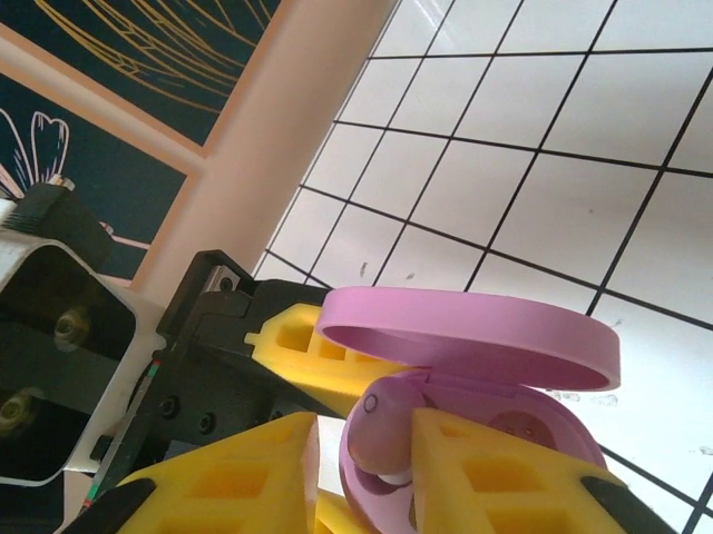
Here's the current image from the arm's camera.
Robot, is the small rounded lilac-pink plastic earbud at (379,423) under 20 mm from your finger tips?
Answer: Yep
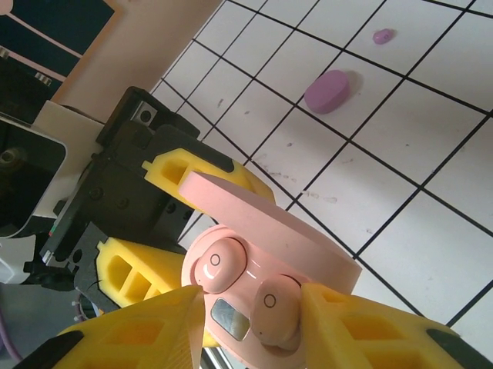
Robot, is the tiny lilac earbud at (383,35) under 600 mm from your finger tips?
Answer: Yep
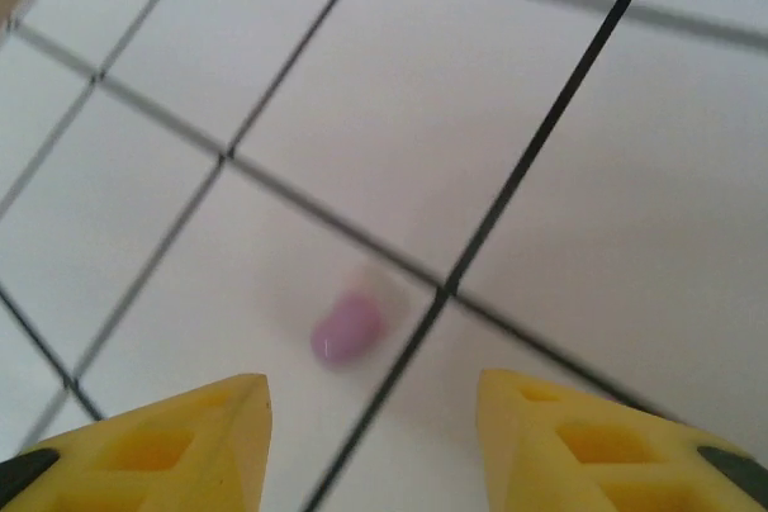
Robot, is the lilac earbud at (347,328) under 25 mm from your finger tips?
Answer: Nope
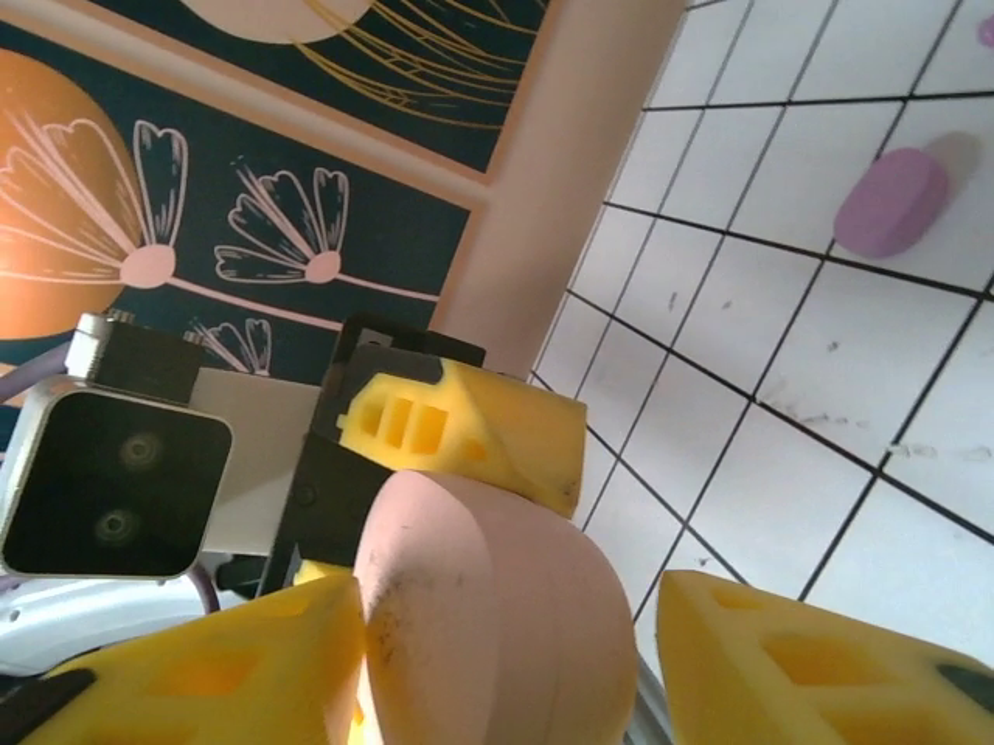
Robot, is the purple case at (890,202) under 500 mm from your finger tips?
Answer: Yep
